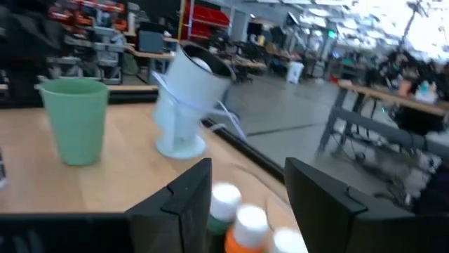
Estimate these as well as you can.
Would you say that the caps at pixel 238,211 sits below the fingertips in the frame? yes
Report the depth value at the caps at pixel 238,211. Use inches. approximately 7.4 in
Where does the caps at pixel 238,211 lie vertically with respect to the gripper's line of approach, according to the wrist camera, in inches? down 3.0 in
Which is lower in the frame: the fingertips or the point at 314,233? the point at 314,233
